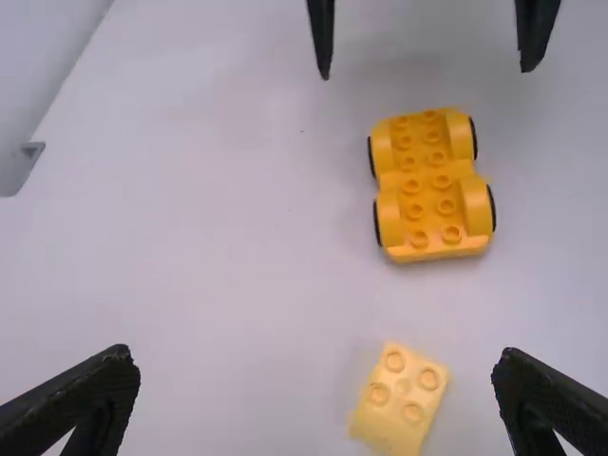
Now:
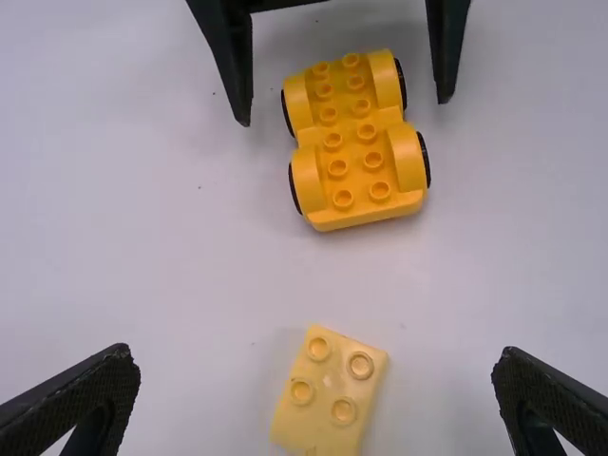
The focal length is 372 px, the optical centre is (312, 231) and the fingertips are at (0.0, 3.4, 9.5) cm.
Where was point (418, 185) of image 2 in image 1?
[485, 231]
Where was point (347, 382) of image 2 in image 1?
[417, 390]
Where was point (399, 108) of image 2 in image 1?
[470, 161]
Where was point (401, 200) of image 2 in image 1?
[469, 243]
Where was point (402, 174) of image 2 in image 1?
[471, 221]
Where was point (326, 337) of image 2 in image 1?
[401, 352]
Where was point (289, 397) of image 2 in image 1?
[368, 398]
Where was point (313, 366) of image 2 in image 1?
[389, 374]
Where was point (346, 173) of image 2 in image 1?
[422, 215]
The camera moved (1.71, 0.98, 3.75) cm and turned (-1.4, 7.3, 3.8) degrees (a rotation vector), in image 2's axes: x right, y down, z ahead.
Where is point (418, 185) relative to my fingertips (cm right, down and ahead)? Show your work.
In image 1: (485, 231)
Lens distortion: small
With the camera's turn undone = (485, 231) rotated by (1.4, -7.3, -3.8) degrees = (430, 213)
Disparity in y = 213 - 185 = 28 px
Pixels from centre = 213 - 231 = -18 px
Depth = (focal length * move down - pixels from centre * move ahead) / disparity = (372 * 0.98 - (-18) * 3.75) / 28 = (364.56 - (-67.5)) / 28 = 432.06 / 28 = 15.4 cm
Right of the camera = (x - centre x) * depth / focal length = (418 - 312) * 15.4 / 372 = 4.4 cm
Down from the camera = (y - centre y) * depth / focal length = (185 - 231) * 15.4 / 372 = -1.9 cm
From the fingertips = (right, down, depth) - fingertips = (4.4, -1.9, 15.4) - (0.0, 3.4, 9.5) = (4.4, -5.3, 5.9) cm
Between the fingers? no
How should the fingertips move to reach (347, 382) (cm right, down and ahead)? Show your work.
In image 1: (417, 390)
Lens distortion: small
With the camera's turn undone = (417, 390) rotated by (1.4, -7.3, -3.8) degrees = (376, 370)
Disparity in x = 376 - 347 = 29 px
Pixels from centre = 376 - 312 = 64 px
Depth = (focal length * move right - pixels from centre * move ahead) / disparity = (372 * 1.71 - 64 * 3.75) / 29 = (636.12 - 240) / 29 = 396.12 / 29 = 13.7 cm
Right of the camera = (x - centre x) * depth / focal length = (347 - 312) * 13.7 / 372 = 1.3 cm
Down from the camera = (y - centre y) * depth / focal length = (382 - 231) * 13.7 / 372 = 5.6 cm
From the fingertips = (right, down, depth) - fingertips = (1.3, 5.6, 13.7) - (0.0, 3.4, 9.5) = (1.3, 2.2, 4.2) cm
Between the fingers? no
